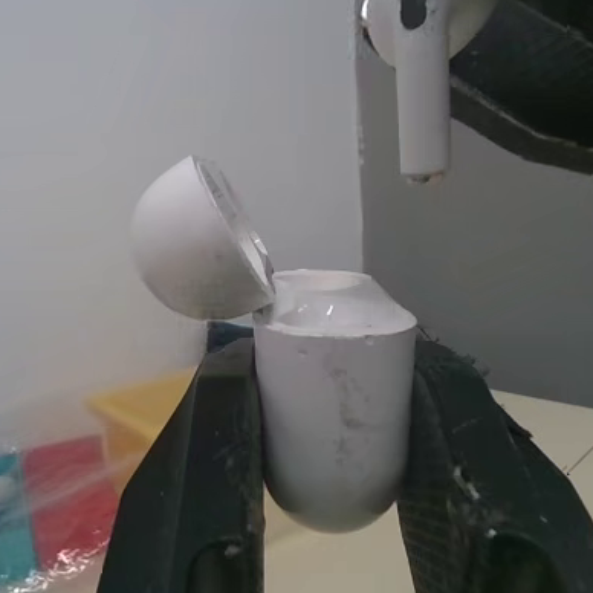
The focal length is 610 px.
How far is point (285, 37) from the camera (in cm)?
79.3
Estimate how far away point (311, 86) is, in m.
0.832
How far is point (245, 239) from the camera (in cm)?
7.8
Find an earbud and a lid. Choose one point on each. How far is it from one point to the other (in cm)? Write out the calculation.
Earbud: pixel (424, 6), depth ≈ 7.2 cm
Lid: pixel (200, 257), depth ≈ 7.2 cm
Gap in the image plane ≈ 4.1 cm
Depth gap = 7.2 - 7.2 = 0.0 cm
Distance = √(gap in the image plane² + depth gap²) = √(4.1² + 0.0²) = 4.1 cm
